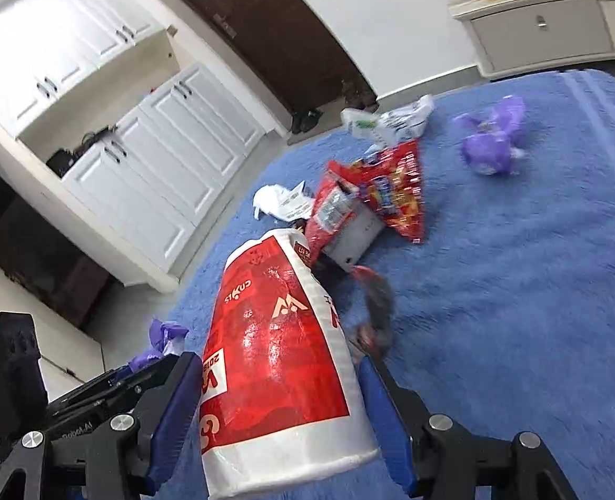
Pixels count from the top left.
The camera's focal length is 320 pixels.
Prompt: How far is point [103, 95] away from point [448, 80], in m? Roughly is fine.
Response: ~2.1 m

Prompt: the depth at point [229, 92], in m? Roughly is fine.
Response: ~2.3 m

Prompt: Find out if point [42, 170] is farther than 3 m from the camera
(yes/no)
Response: no

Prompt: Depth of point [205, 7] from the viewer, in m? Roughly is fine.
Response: ~1.9 m

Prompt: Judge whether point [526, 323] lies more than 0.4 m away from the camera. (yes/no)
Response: no

